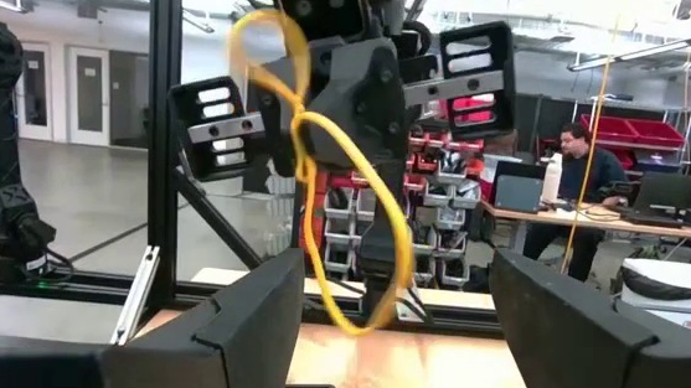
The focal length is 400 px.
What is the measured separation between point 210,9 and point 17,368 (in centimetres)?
491.1

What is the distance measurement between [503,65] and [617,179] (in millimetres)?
2719

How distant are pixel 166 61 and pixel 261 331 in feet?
2.02

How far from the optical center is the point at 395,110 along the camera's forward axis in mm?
194

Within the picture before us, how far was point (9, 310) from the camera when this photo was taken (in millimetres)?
2200

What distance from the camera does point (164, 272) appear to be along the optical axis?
658 mm

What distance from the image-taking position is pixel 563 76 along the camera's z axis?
14.503 ft

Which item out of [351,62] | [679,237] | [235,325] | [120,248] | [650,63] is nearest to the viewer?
[235,325]

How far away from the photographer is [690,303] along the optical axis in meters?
1.72

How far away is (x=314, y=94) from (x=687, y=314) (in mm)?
2232

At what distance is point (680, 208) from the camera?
232.8 cm

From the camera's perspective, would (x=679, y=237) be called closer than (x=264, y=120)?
No

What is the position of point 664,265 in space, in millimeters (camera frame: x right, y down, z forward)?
(1613, 364, 1962)

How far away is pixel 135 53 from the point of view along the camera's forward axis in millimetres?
4537

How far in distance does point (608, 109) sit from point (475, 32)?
16.568 feet

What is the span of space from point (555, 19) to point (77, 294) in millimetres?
4732

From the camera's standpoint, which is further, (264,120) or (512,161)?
(512,161)

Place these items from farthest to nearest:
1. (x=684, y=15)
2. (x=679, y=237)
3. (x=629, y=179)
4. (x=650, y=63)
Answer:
(x=650, y=63), (x=684, y=15), (x=629, y=179), (x=679, y=237)

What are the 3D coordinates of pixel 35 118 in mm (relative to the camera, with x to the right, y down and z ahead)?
(-3470, -848, 4540)

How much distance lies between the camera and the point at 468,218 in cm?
231.8

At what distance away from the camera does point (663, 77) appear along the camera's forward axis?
4.23 m

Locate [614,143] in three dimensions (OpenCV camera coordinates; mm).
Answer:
(2638, -499, 3826)

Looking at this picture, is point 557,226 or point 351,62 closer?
point 351,62
